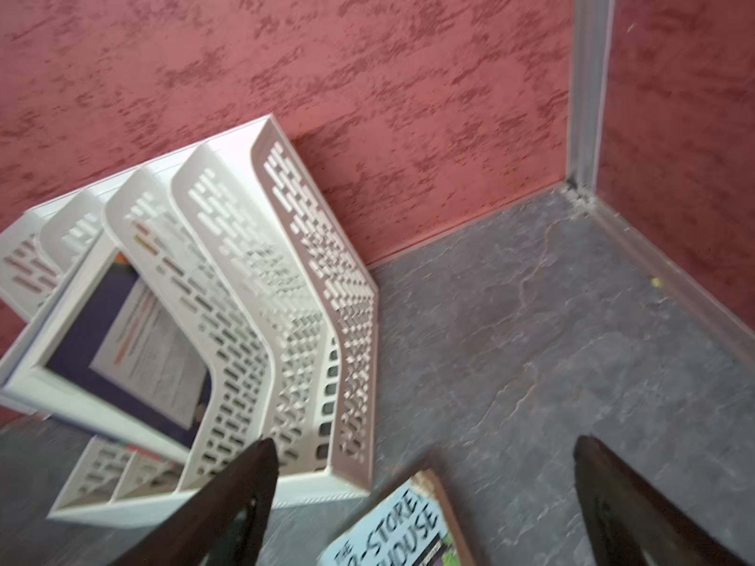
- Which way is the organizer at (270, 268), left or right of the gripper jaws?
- Left
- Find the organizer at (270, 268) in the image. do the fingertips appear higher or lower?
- Lower
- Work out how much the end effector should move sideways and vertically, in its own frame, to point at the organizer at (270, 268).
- Left by 21.4 centimeters, then down by 10.2 centimeters
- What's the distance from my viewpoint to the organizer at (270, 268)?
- 44.8 centimeters
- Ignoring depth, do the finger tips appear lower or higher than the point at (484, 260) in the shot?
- Lower
